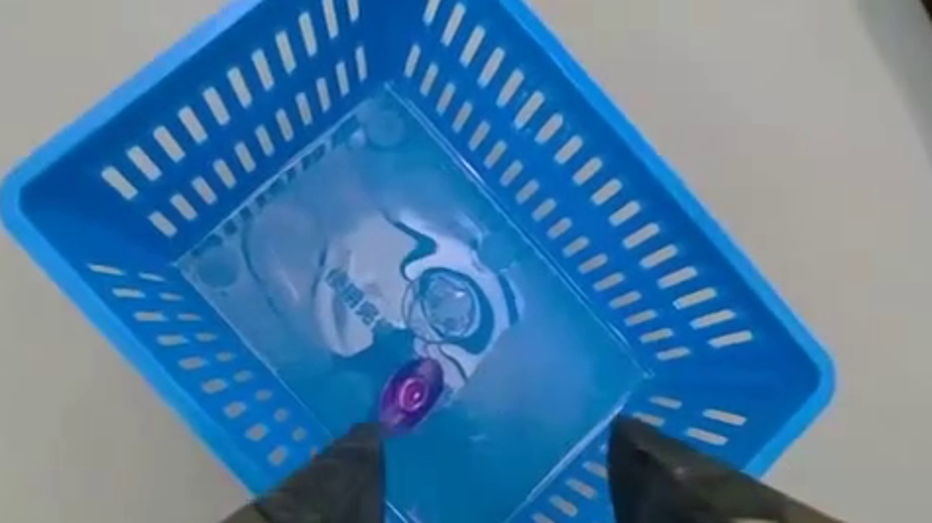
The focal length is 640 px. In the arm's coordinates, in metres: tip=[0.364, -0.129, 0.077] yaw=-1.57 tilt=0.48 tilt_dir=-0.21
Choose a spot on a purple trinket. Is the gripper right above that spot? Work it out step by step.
Purple trinket: pixel (411, 394)
Going straight down, the gripper lands at: (438, 442)
Gap right in the picture ≈ -0.009 m
Gap up in the picture ≈ 0.014 m
Picture right, in the arm's axes = (cos(yaw), sin(yaw)) = (cos(-1.57), sin(-1.57)) = (0.001, -1.000)
Picture up, in the arm's axes = (-sin(yaw), cos(yaw)) = (1.000, 0.001)
Move = gap right × picture right + gap up × picture up = -0.009 × (0.001, -1.000) + 0.014 × (1.000, 0.001) = (0.014, 0.009) m
Goal = tip + move = (0.364, -0.129) + (0.014, 0.009) = (0.378, -0.120) m
Length of the move = √(0.014² + 0.009²) = 0.017 m
Lined up (within 0.02 m)? 0.017 < 0.02, so yes
